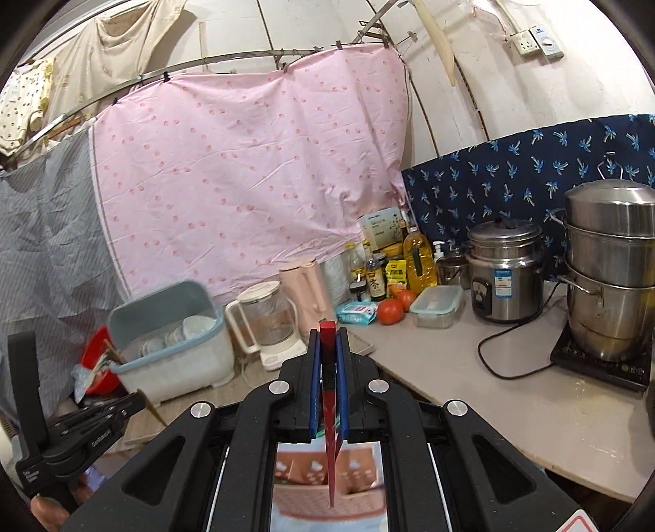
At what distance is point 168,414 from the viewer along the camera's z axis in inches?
21.20

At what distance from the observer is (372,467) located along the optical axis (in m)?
0.27

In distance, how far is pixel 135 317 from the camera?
0.67 metres

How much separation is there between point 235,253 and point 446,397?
31.20 inches

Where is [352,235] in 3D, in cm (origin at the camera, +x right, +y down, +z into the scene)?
(10.2, -17.7, 110.5)

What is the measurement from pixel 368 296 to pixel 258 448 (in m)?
0.98

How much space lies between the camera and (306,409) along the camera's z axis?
70mm

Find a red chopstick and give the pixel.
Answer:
(330, 442)

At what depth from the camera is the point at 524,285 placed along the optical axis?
0.52 m

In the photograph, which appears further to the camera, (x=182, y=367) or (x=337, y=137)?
(x=337, y=137)

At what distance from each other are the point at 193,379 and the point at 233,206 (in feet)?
1.96

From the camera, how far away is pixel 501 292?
553 mm

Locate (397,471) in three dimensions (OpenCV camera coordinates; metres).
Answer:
(0.015, 0.044, 0.043)

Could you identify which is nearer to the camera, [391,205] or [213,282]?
[213,282]

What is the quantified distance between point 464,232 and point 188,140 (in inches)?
45.00

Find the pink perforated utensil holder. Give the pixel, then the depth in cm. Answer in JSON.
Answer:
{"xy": [356, 471], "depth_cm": 28.9}

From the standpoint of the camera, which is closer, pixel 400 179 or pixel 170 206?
pixel 170 206

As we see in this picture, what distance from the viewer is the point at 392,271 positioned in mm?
972

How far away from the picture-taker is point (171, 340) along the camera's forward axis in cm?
68.6
